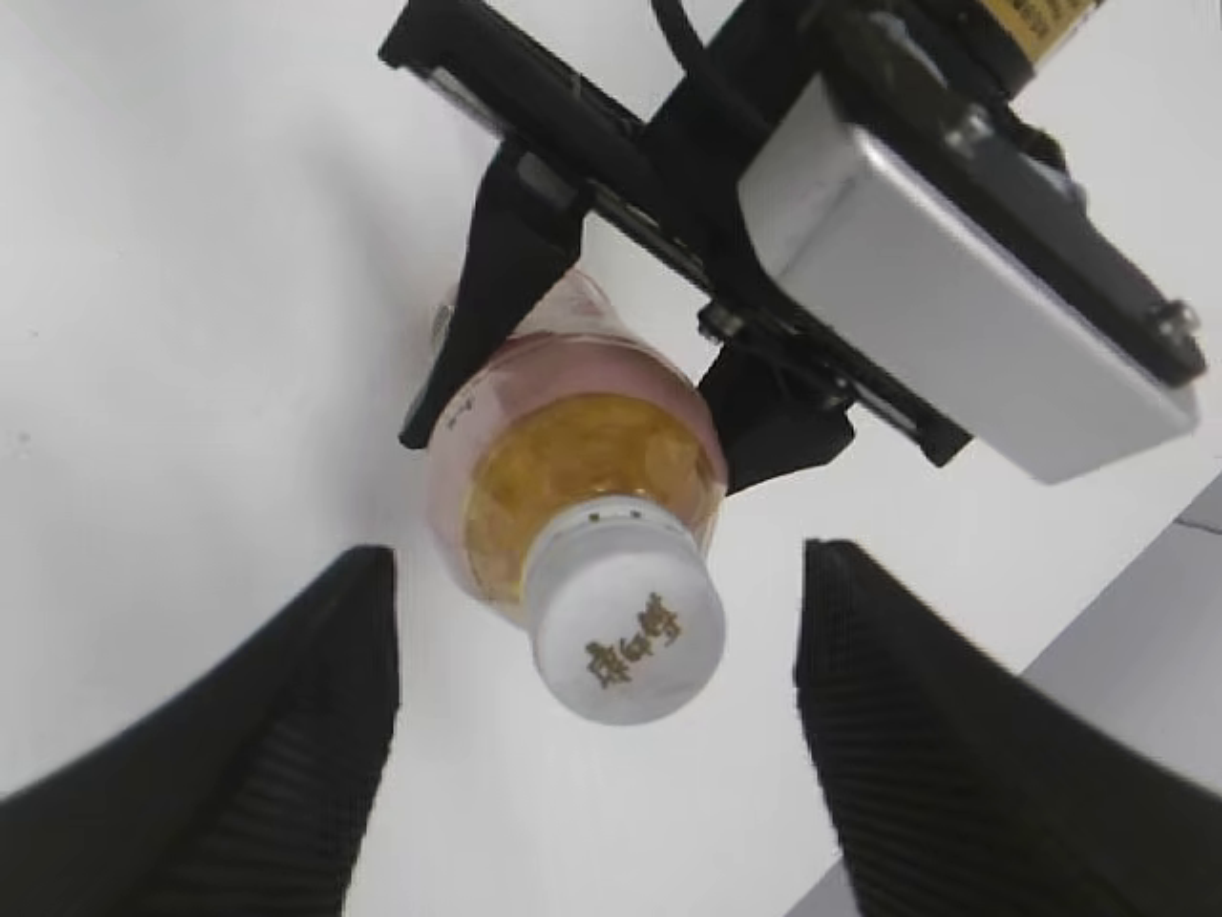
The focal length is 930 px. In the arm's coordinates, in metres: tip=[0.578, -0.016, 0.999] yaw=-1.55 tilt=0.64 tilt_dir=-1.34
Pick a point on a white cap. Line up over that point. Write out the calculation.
White cap: pixel (625, 616)
Spot straight below the gripper: (159, 329)
Error right in the image ~ 0.022 m
Error up in the image ~ -0.016 m
Image right, in the arm's axes = (cos(yaw), sin(yaw)) = (cos(-1.55), sin(-1.55)) = (0.021, -1.000)
Image up, in the arm's axes = (-sin(yaw), cos(yaw)) = (1.000, 0.021)
Move = error right * image right + error up * image up = 0.022 * (0.021, -1.000) + (-0.016) * (1.000, 0.021) = (-0.016, -0.022) m
Goal = tip + move = (0.578, -0.016) + (-0.016, -0.022) = (0.562, -0.038) m
Length of the move = sqrt((-0.016)**2 + (-0.022)**2) = 0.027 m
Lined up before moving (within 0.02 m)? 0.027 >= 0.02, so no
